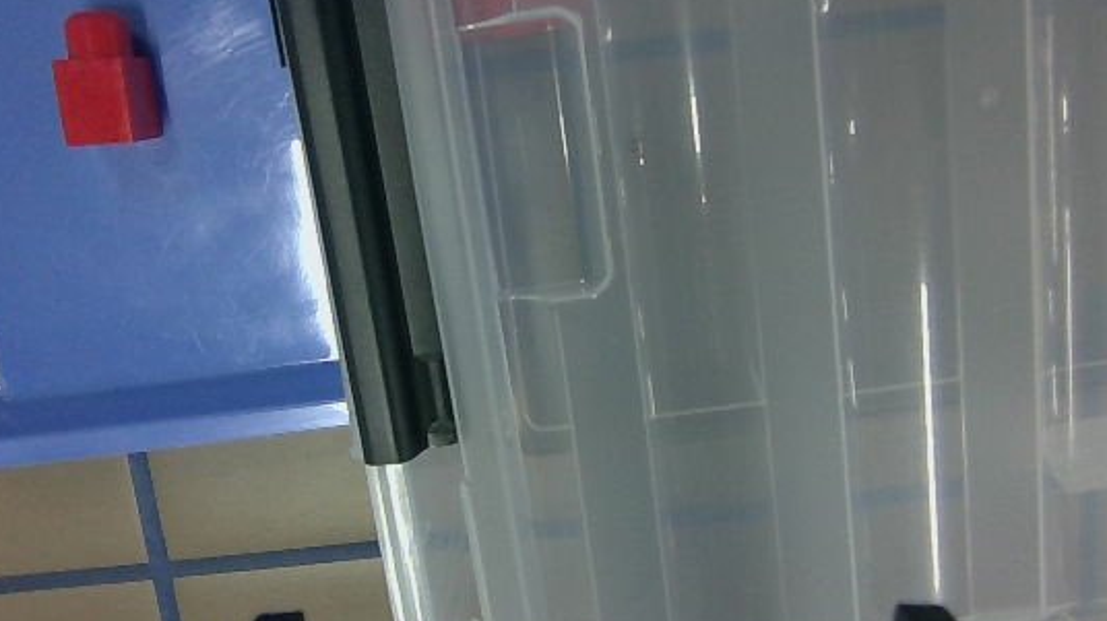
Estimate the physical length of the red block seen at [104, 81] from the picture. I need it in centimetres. 5.7 cm
